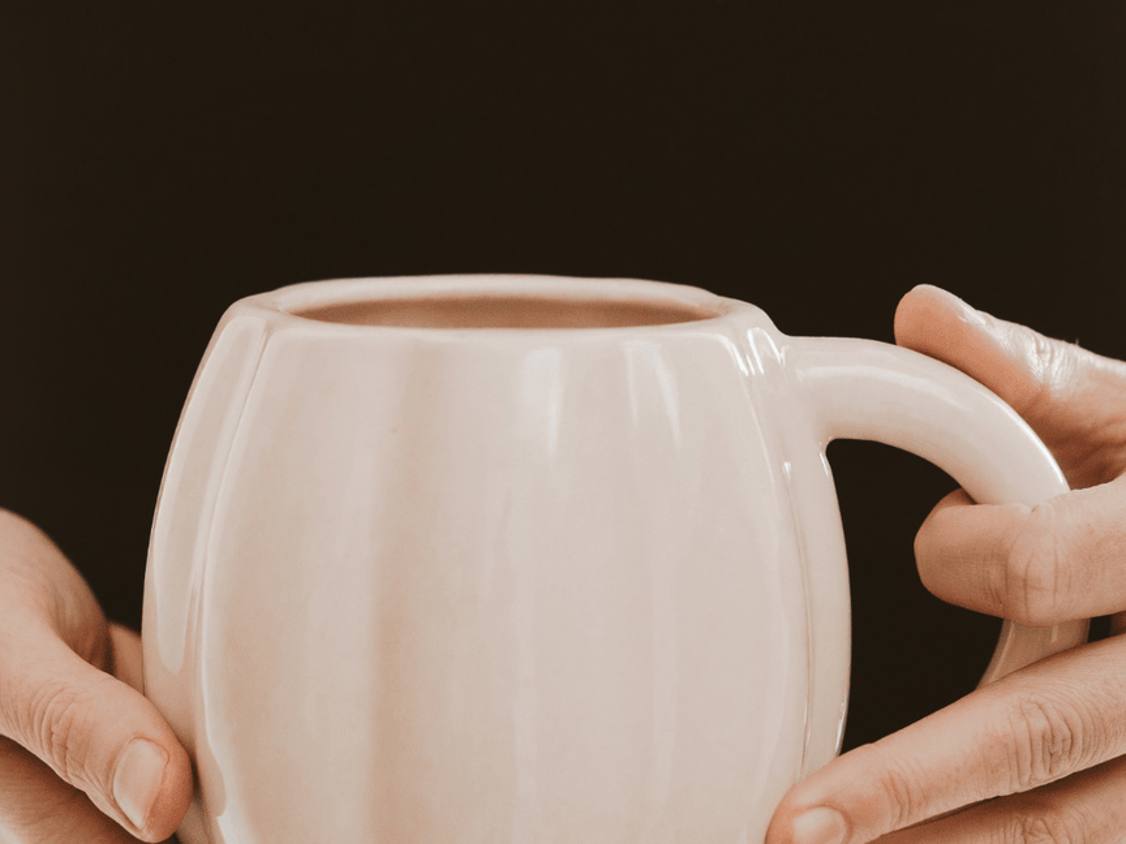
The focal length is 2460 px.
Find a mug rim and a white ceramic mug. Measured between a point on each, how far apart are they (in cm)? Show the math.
Mug rim: pixel (497, 288), depth ~ 45.6 cm
White ceramic mug: pixel (521, 607), depth ~ 39.2 cm
Gap in the image plane ~ 5.6 cm
Depth gap = 45.6 - 39.2 = 6.4 cm
Total distance = sqrt(gap in the image plane**2 + depth gap**2) = sqrt(5.6**2 + 6.4**2) = 8.5 cm
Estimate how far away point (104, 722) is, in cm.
42.3
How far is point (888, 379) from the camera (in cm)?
42.2
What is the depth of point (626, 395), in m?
0.395
